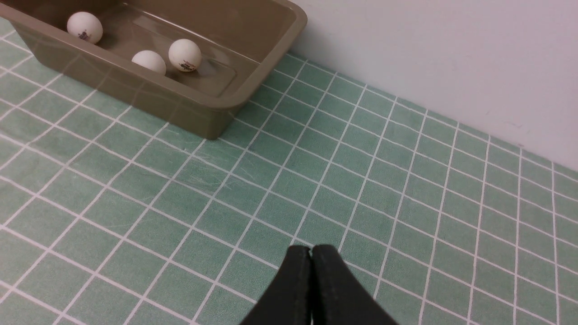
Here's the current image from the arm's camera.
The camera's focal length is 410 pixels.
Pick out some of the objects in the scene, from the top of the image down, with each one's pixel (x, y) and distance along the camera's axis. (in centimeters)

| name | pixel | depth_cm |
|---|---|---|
| white ball | [85, 25] | 50.7 |
| brown tray | [240, 42] | 57.7 |
| white ball | [184, 54] | 51.6 |
| white ball | [151, 60] | 49.4 |

